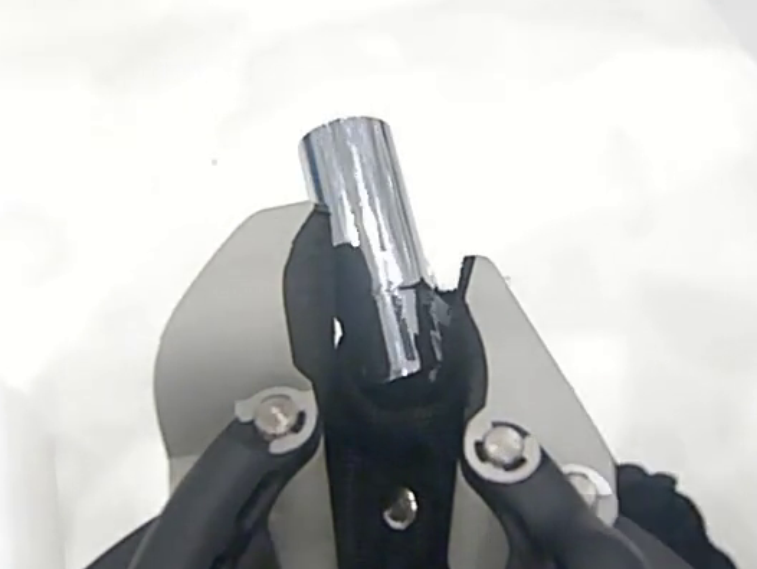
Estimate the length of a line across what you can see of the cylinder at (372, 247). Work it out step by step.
Actual size ≈ 1.5 cm
Edge pixels: (336, 257), (417, 237)
Size in the image = √((417 - 336)² + (257 - 237)²) = 83 px
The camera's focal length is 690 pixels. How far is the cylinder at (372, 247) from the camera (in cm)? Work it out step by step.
Distance from the camera = focal length · actual size / size in the image = 690 · 1.5 / 83 = 12.5 cm
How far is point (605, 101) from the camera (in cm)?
40.9
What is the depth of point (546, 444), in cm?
9.3
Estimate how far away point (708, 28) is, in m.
0.463
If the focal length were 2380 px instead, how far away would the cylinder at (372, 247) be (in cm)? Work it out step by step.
Distance from the camera = focal length · actual size / size in the image = 2380 · 1.5 / 83 = 43.0 cm
